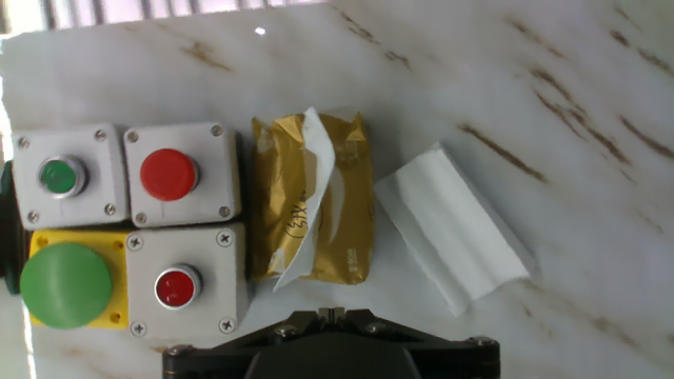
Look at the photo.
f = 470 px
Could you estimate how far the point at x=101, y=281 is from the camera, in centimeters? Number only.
31.8
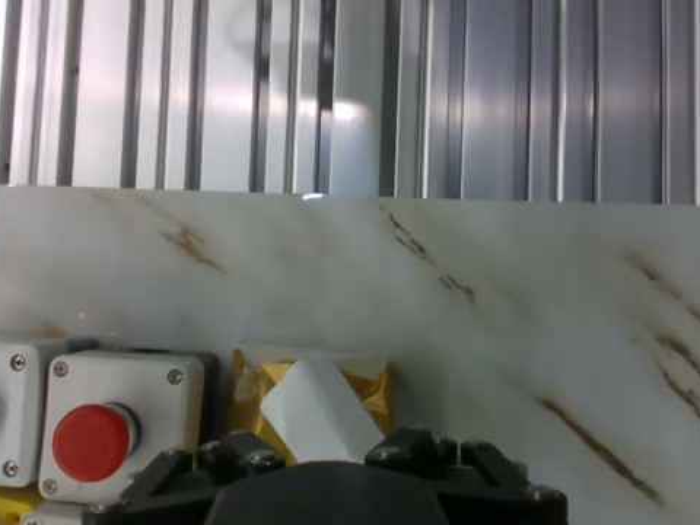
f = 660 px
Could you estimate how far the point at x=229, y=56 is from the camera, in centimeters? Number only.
40.4
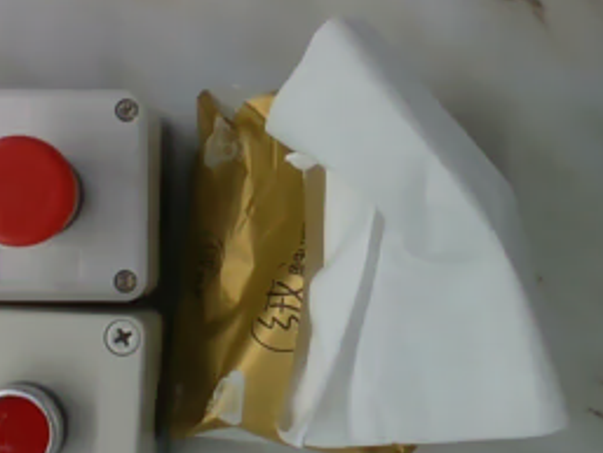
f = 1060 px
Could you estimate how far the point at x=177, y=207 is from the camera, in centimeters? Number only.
40.9
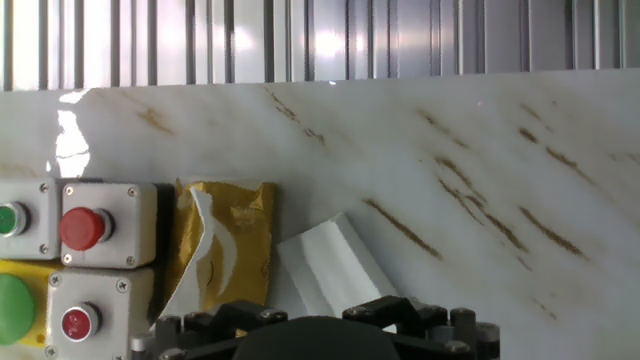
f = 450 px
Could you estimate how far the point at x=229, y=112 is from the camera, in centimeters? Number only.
44.1
